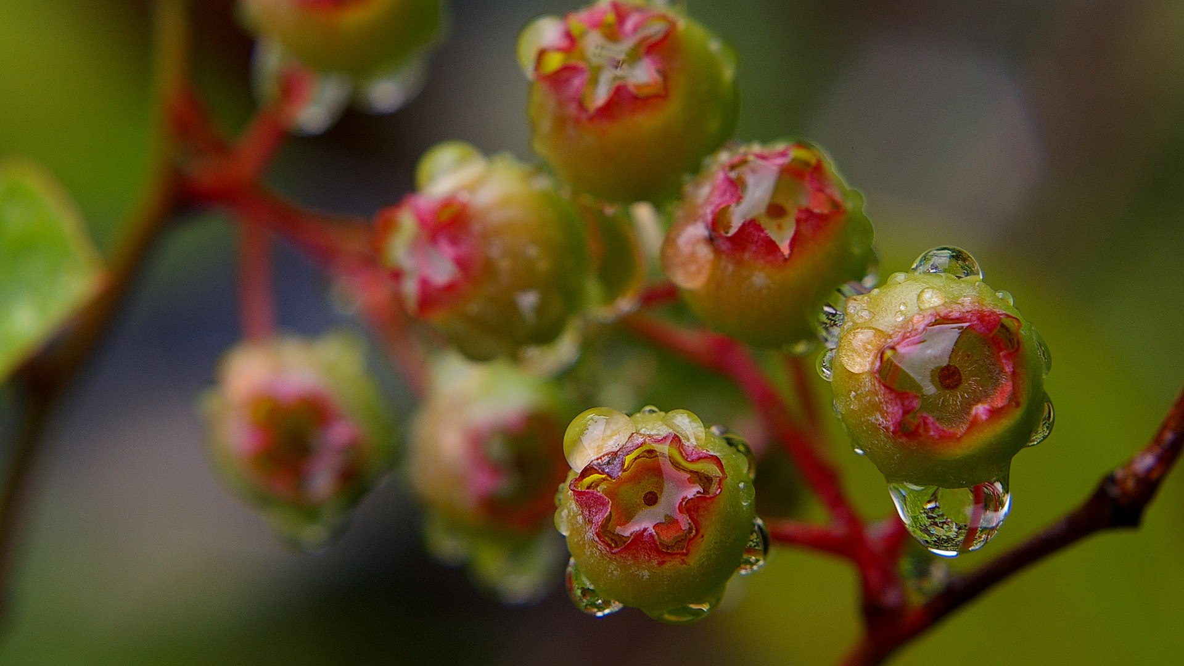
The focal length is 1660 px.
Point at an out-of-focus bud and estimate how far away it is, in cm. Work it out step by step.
Location: (491, 473)
Edge pixels: (470, 362), (513, 601)
Apparent span = sqrt((513 - 470)^2 + (601 - 362)^2) = 243 px
True span ≈ 1.0 cm
Distance = focal length * true span / apparent span = 1660 * 1.0 / 243 = 6.8 cm
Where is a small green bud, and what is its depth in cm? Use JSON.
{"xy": [487, 251], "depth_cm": 5.7}
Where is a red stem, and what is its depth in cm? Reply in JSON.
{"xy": [256, 281], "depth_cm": 7.8}
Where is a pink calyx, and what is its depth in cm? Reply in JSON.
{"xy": [428, 250], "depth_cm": 5.7}
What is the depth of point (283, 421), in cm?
7.2
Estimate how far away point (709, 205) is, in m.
0.052
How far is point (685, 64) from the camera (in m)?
0.054
